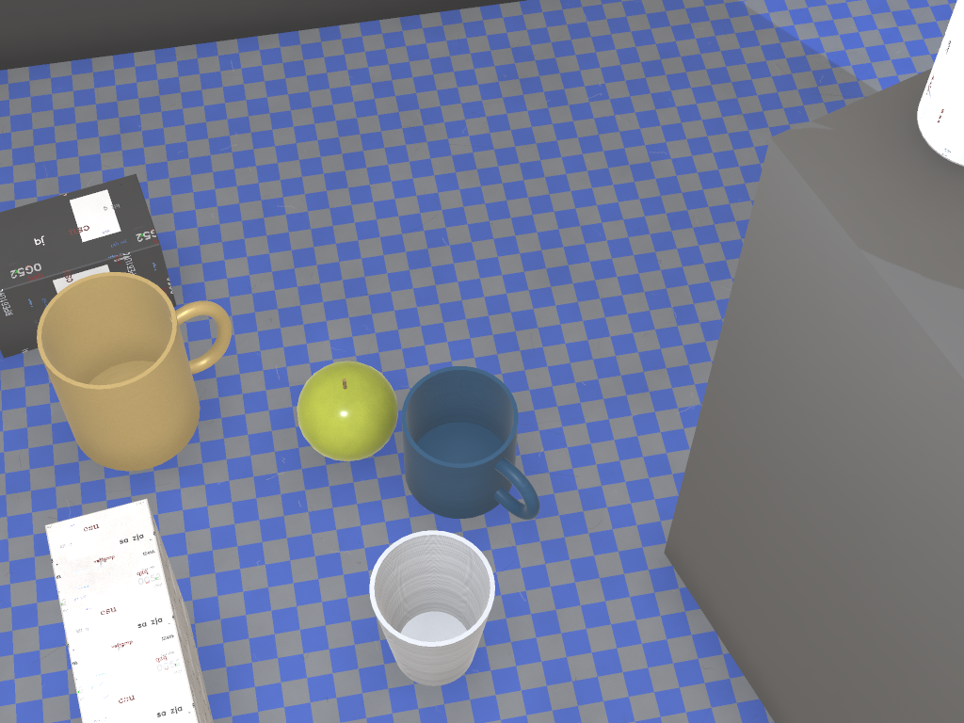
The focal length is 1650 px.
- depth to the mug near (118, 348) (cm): 118.9
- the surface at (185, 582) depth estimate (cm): 112.1
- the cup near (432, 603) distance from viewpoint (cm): 110.0
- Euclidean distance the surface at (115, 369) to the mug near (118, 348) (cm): 2.1
